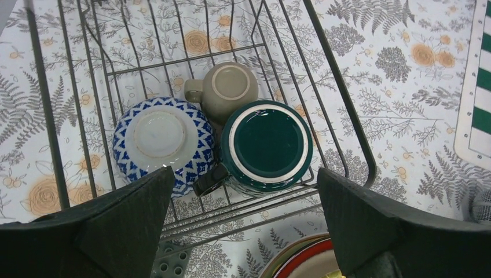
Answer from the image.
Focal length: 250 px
If you index the photo as a matrix with rows counted from the top, does the small greyish cup @ (x=228, y=87) sit in a later row than the dark teal mug @ (x=267, y=145)?
no
Nudging the upturned blue-white bowl @ (x=162, y=142) so it sits nearer the image's vertical centre line means moving it which way, right or left?
right
